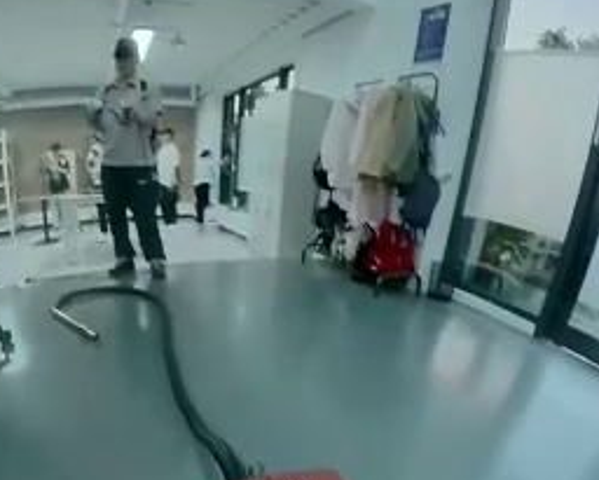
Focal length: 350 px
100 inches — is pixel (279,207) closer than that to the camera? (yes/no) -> No
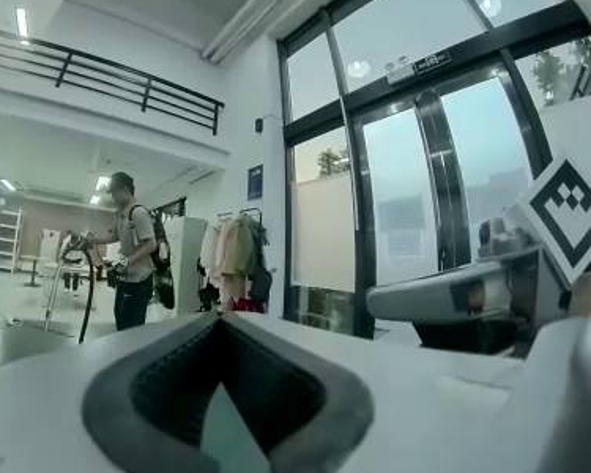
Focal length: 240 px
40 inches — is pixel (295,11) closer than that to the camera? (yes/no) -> No
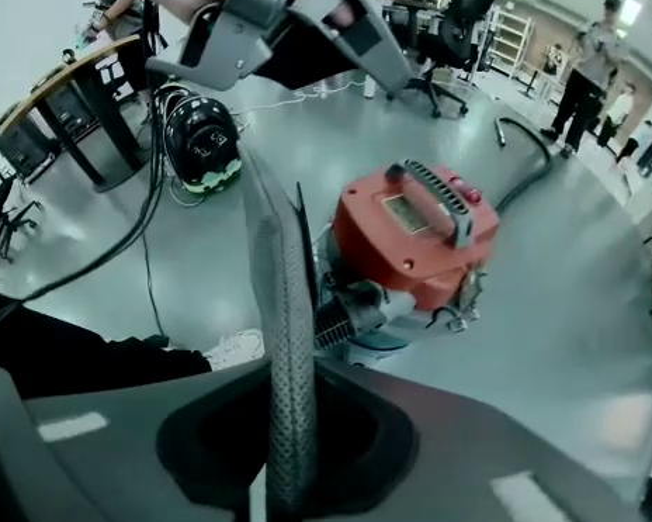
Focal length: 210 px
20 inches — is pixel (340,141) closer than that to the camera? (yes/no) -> No
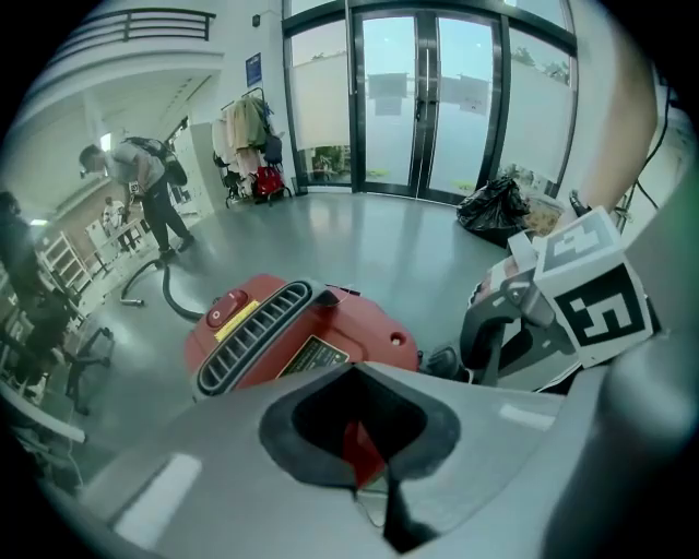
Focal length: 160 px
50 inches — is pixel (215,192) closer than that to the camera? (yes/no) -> No
